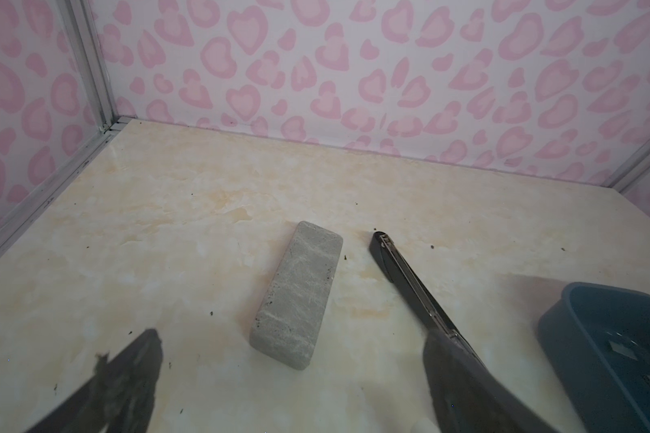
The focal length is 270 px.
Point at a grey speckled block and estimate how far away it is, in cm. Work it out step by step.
Pixel: (289, 315)
Edges: (274, 358), (324, 229)
Apparent size = sqrt((324 - 274)^2 + (358 - 229)^2) = 138 px
Actual size: about 15.8 cm
Distance = focal length * actual size / apparent size = 270 * 15.8 / 138 = 30.9 cm
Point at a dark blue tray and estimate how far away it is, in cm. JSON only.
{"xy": [611, 334], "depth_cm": 34.8}
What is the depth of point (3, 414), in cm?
22.6
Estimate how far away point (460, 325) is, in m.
0.338
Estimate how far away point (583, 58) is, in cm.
51.0
